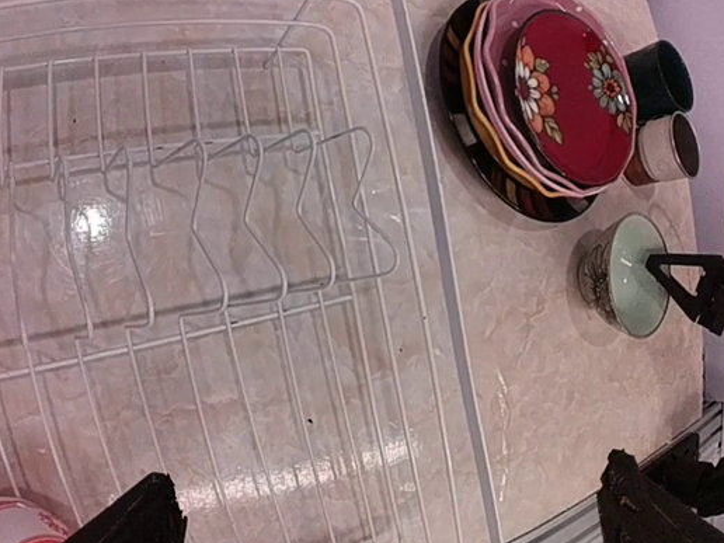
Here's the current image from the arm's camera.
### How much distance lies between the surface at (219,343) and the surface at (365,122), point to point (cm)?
roughly 19 cm

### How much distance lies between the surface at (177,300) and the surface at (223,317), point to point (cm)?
roughly 3 cm

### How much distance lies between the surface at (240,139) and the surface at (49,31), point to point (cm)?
roughly 15 cm

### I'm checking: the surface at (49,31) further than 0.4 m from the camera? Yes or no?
no

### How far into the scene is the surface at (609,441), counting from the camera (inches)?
roughly 19 in

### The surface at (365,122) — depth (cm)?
roughly 36 cm

